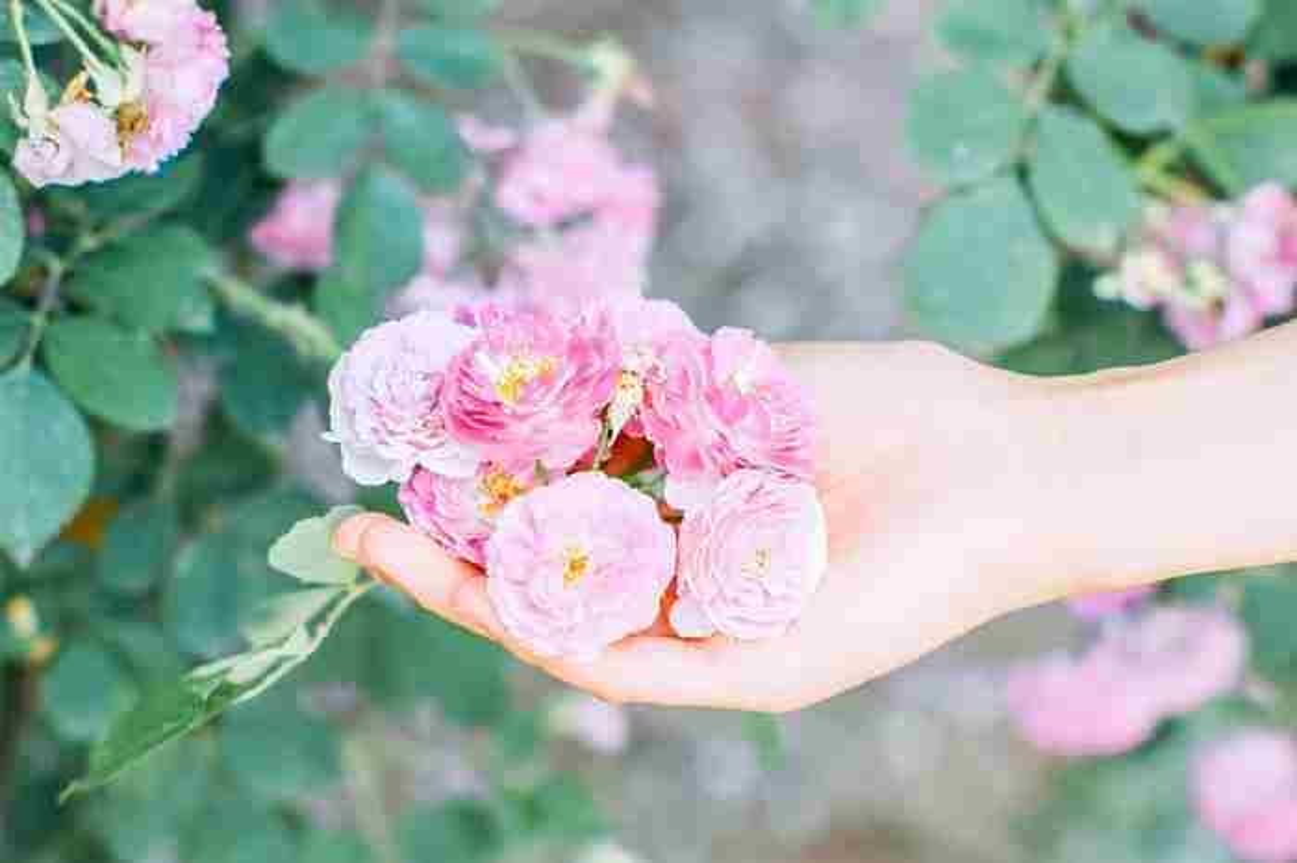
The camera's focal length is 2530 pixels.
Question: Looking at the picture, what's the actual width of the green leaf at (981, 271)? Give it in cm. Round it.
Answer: 4

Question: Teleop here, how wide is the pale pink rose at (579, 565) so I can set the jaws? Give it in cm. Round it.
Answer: 4

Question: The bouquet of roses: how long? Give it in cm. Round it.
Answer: 12

